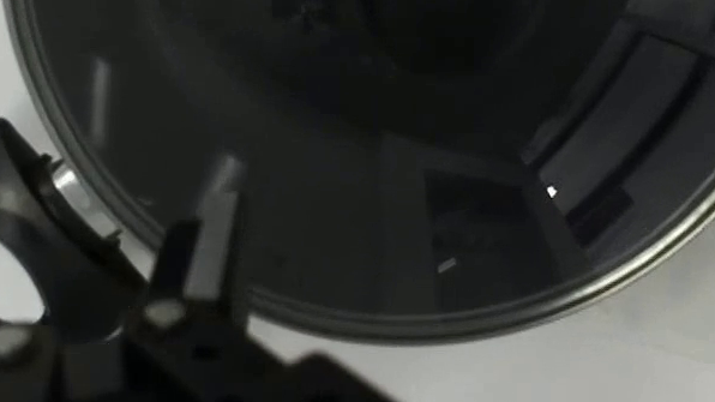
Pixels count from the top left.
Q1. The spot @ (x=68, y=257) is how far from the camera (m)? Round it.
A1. 0.28

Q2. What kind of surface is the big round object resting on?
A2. A pale, whitish surface

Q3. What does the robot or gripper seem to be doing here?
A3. It seems to be reaching toward or handling a large round object with a glossy dark surface, though the exact task isn't clear.

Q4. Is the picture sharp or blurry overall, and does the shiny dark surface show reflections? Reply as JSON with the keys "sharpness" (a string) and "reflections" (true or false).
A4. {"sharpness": "blurry", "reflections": true}

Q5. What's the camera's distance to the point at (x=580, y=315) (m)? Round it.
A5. 0.44

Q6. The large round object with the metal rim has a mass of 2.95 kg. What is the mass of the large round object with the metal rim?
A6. 2.95 kg

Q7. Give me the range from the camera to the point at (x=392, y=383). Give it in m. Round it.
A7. 0.44

